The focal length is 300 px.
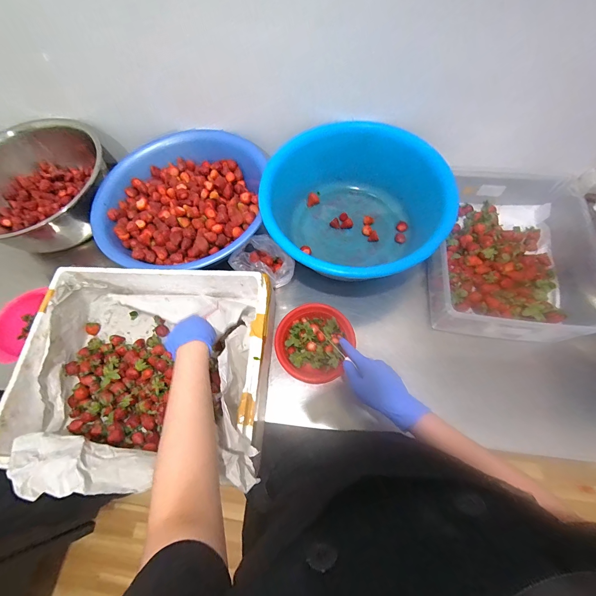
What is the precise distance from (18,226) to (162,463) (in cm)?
79.3

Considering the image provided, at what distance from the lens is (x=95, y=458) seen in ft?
1.475

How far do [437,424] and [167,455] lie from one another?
1.157ft

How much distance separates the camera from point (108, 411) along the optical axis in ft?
1.874

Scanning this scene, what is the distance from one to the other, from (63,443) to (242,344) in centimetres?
31.9

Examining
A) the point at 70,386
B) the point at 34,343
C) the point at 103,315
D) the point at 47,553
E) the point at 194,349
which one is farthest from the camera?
the point at 47,553

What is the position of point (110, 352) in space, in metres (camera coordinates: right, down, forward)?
(-0.385, 0.112, 0.611)

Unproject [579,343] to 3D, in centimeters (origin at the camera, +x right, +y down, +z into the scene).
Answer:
(58.5, 9.5, 61.8)

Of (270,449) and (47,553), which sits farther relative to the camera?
(47,553)

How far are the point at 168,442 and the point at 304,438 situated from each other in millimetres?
271

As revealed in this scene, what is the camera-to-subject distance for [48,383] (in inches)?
21.71

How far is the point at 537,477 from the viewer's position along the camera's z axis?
3.461 feet

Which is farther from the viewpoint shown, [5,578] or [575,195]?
[5,578]

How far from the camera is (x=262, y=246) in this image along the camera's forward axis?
25.86 inches

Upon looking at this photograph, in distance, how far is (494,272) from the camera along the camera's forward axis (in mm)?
616

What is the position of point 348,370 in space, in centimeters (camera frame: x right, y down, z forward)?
(8.4, 12.0, 49.3)

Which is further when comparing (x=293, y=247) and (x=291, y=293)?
(x=291, y=293)

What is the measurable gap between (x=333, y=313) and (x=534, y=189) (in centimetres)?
54.2

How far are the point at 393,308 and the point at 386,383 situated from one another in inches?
9.30

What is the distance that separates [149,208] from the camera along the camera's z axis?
27.08 inches

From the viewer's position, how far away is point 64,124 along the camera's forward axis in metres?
0.741

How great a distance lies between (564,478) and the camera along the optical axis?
106.0 centimetres

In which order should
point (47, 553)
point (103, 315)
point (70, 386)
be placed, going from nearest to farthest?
point (70, 386)
point (103, 315)
point (47, 553)
